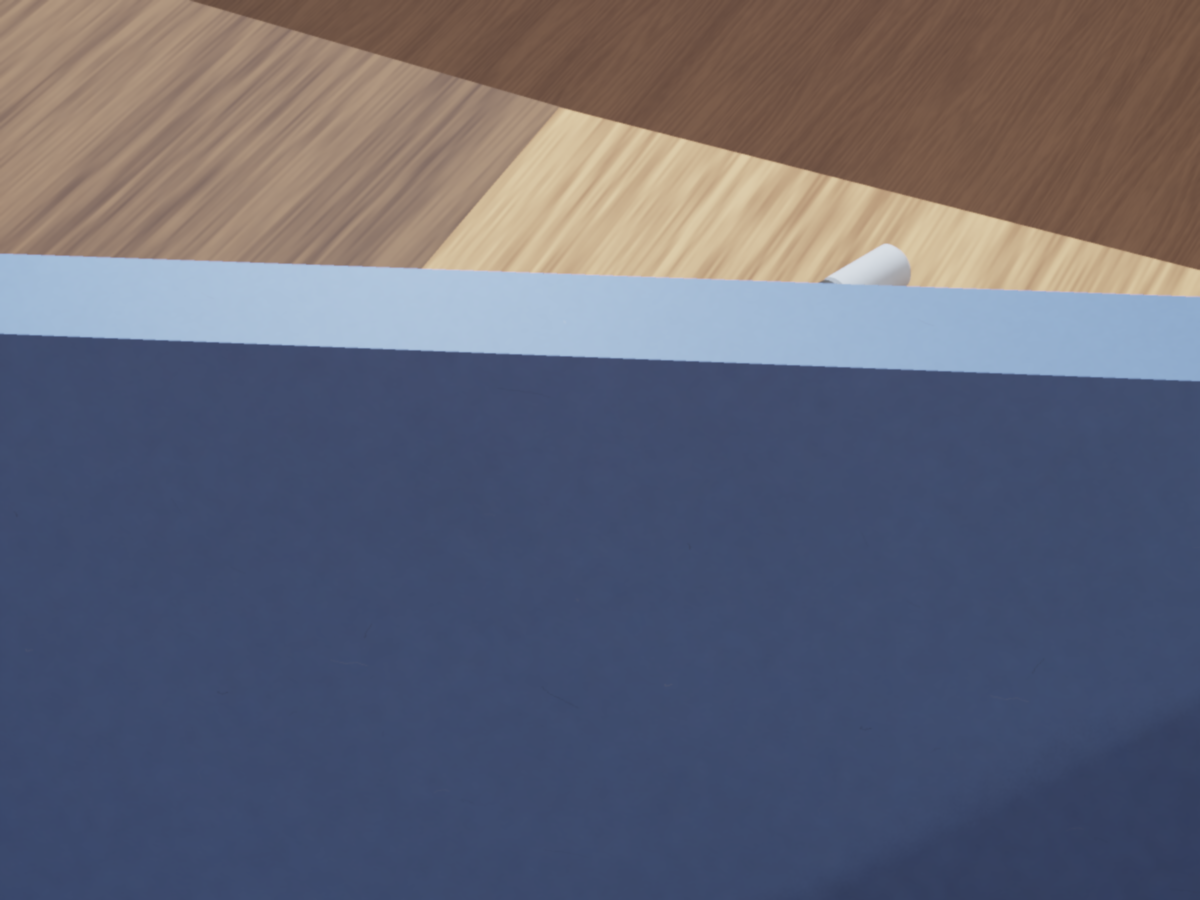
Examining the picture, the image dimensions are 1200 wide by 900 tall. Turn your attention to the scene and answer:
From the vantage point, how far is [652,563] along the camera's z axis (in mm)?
278

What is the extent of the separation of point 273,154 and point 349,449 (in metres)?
0.23

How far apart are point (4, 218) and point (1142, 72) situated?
119.1cm

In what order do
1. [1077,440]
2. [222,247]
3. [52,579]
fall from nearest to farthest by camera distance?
[1077,440], [52,579], [222,247]

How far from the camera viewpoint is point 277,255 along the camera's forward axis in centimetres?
47.0

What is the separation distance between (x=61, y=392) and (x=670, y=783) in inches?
3.24

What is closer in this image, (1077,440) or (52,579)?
(1077,440)

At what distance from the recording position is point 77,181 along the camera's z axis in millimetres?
489

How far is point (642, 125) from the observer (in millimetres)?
1564

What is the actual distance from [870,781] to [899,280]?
0.17 metres

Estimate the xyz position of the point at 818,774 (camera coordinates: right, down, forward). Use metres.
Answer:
(0.024, 0.036, 0.297)

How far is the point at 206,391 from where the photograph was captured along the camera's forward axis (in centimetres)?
26.8

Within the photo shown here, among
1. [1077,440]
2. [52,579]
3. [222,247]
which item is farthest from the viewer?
[222,247]

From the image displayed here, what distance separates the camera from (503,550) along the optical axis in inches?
10.98

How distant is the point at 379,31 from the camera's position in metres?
1.65

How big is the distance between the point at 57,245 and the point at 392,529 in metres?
0.21

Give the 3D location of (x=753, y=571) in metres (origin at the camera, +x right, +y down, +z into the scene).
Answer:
(0.016, 0.013, 0.277)

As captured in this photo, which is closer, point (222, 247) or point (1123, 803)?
point (1123, 803)

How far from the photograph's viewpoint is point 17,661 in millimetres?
300

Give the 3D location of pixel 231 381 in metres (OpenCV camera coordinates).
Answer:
(-0.037, -0.007, 0.267)

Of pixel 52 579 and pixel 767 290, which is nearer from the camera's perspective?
pixel 767 290

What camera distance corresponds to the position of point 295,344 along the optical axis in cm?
26.3
